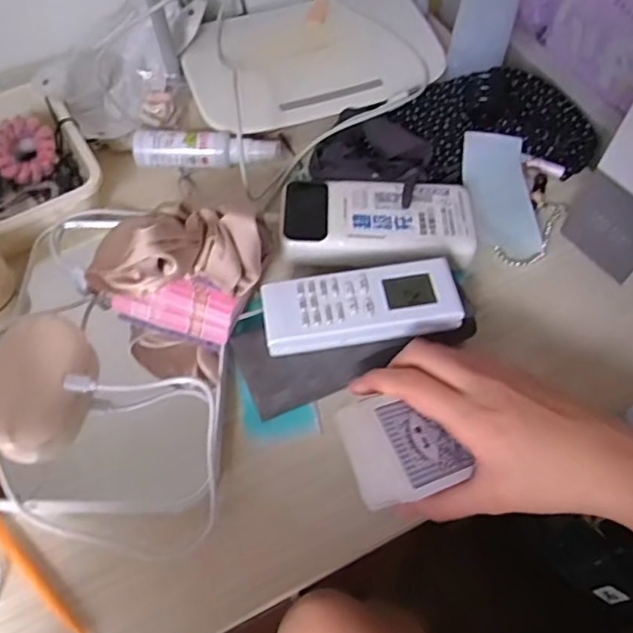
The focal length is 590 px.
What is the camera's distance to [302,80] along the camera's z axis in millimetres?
527

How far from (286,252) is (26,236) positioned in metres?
0.19

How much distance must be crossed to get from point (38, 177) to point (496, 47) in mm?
401

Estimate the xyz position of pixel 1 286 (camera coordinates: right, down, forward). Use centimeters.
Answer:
(-21.8, -2.1, 40.4)

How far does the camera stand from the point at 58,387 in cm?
35.5

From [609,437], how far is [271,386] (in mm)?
190

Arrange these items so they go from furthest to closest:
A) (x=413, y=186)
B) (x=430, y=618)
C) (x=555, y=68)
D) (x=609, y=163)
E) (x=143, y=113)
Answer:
(x=430, y=618), (x=555, y=68), (x=143, y=113), (x=413, y=186), (x=609, y=163)

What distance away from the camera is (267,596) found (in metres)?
0.39

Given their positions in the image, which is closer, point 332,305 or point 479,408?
point 479,408

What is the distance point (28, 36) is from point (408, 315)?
505 mm

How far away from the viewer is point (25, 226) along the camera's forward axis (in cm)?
42.8

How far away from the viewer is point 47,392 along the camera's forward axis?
13.78 inches

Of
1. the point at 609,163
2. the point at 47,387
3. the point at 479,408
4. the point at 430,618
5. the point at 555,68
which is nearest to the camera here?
the point at 479,408

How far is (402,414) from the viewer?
32.5 cm

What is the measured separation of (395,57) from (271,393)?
0.34 meters

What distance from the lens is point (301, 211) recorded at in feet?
1.42

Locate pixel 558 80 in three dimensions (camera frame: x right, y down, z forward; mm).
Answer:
(237, -232, 583)

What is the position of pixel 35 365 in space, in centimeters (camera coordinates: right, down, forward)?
(-16.9, 2.9, 35.2)

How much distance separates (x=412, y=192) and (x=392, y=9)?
0.752 feet

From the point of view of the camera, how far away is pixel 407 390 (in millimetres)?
324

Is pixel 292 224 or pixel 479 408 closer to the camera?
pixel 479 408

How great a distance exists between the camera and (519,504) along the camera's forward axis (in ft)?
1.03

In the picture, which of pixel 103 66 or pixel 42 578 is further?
pixel 103 66
